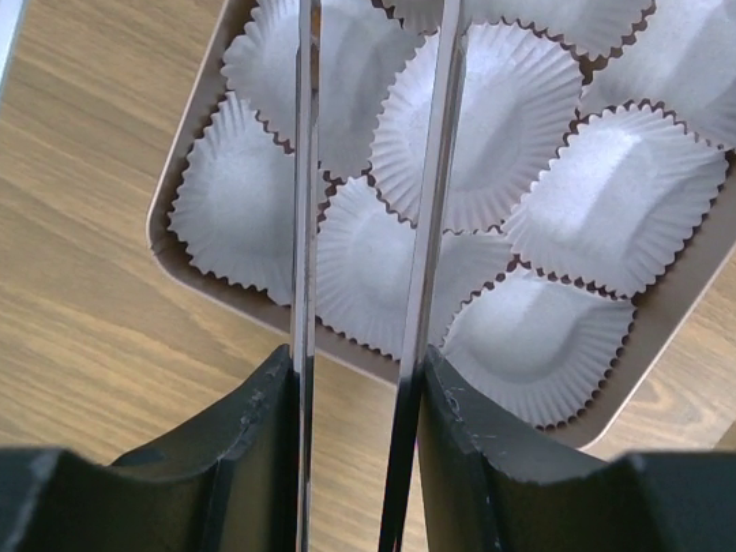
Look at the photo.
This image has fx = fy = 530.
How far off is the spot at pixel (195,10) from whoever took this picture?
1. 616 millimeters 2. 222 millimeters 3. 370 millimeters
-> 2. 222 millimeters
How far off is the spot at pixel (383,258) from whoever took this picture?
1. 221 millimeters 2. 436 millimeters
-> 1. 221 millimeters
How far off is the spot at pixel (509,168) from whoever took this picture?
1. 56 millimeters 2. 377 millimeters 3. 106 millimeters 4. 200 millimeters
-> 4. 200 millimeters
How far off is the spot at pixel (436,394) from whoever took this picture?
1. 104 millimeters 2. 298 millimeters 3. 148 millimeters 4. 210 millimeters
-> 1. 104 millimeters
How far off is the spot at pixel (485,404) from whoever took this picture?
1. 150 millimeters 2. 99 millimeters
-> 2. 99 millimeters
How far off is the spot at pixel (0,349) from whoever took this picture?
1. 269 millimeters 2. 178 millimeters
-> 1. 269 millimeters
